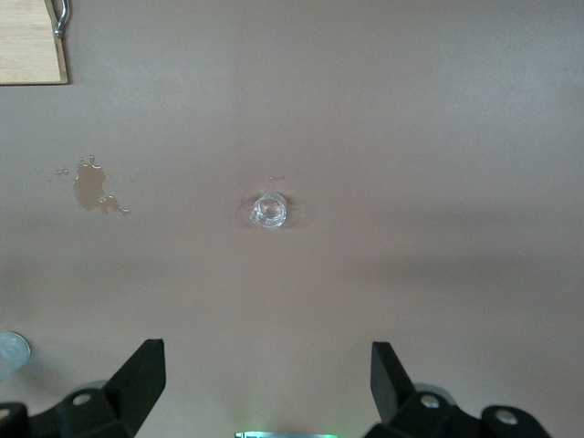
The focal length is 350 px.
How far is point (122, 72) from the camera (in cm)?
51.4
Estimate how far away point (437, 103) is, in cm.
51.3
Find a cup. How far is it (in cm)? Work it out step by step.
Location: (270, 211)
Endpoints: (268, 192), (268, 228)
Span in pixels = 228 - 192 = 36 px
Physical span: about 5.7 cm
Distance = focal length * physical span / span in pixels = 350 * 5.7 / 36 = 55.4 cm
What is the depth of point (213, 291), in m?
0.60
